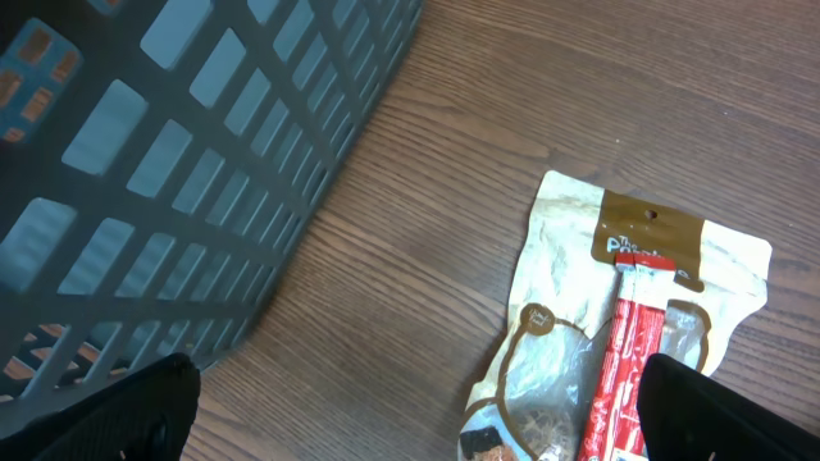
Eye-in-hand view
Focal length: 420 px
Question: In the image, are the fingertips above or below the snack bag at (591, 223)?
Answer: Below.

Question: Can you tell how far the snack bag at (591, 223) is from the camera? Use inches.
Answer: Roughly 11.5 inches.

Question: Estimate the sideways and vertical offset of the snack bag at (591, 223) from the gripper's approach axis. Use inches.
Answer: 5.0 inches right, 2.0 inches down.

